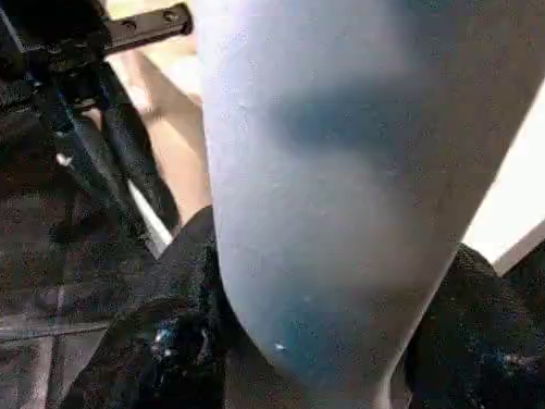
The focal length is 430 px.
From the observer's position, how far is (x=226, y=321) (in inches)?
2.86

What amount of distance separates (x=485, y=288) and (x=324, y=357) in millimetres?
29

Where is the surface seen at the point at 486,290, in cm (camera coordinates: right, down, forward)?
(3.5, 1.4, 6.8)

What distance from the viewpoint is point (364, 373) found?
0.071 metres

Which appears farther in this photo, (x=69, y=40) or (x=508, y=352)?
(x=69, y=40)

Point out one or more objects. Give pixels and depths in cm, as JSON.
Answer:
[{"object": "leg", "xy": [370, 141], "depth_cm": 4.6}]

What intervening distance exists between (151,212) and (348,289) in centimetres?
14.1

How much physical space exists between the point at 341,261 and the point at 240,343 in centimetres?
2.9

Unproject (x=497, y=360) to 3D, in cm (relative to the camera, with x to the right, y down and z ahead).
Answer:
(3.1, 2.2, 5.8)

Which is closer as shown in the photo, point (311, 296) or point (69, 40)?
point (311, 296)

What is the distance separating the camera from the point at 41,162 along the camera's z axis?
22.6 centimetres

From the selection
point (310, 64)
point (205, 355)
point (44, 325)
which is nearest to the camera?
point (310, 64)

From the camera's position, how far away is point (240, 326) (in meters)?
0.071

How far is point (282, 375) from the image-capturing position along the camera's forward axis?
7.2 cm

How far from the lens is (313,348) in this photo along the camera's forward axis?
0.218 ft

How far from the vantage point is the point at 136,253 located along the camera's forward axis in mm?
186

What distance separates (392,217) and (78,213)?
183mm

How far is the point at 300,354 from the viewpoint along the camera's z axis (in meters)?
0.068
